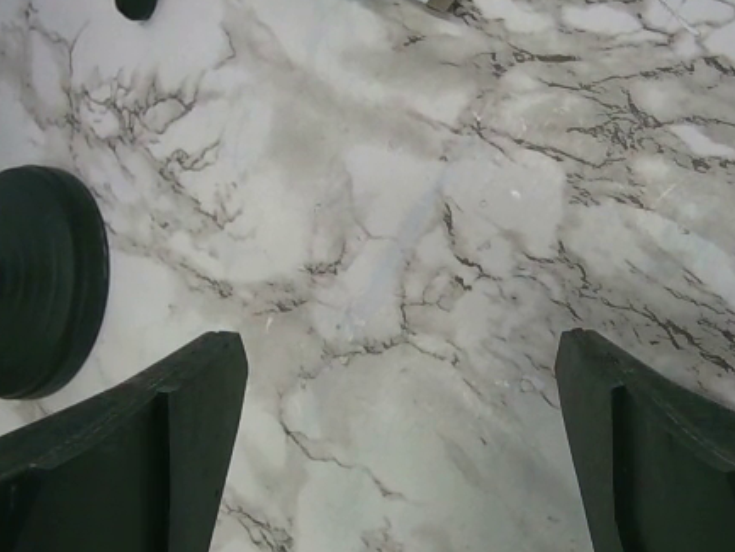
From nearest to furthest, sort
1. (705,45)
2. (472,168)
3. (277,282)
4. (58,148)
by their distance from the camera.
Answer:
(705,45) < (472,168) < (277,282) < (58,148)

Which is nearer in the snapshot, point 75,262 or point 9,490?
point 9,490

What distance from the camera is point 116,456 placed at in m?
0.092

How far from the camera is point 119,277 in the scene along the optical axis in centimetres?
29.9

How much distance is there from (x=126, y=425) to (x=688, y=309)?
0.141 m

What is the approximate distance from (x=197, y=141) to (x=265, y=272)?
6.7 cm

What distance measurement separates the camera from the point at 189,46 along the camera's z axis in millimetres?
285

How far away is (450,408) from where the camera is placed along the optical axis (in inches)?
8.16

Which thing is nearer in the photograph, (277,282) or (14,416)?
(277,282)

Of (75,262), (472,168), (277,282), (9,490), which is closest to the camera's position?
(9,490)

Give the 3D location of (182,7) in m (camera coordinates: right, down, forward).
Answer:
(-0.079, -0.115, 0.290)

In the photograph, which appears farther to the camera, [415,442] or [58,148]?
[58,148]

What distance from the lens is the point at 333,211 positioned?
238 millimetres

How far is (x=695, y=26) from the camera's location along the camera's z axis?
0.569 ft

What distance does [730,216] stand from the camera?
166 millimetres

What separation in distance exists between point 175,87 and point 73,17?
89 millimetres

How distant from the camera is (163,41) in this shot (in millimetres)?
295

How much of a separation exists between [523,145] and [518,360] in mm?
65

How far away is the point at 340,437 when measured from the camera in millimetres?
229

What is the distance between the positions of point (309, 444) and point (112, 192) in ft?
0.493

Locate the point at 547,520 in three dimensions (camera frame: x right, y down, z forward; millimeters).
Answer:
(52, 70, 188)

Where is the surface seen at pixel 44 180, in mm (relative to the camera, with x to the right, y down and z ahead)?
(-145, -43, 312)

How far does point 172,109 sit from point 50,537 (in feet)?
0.783
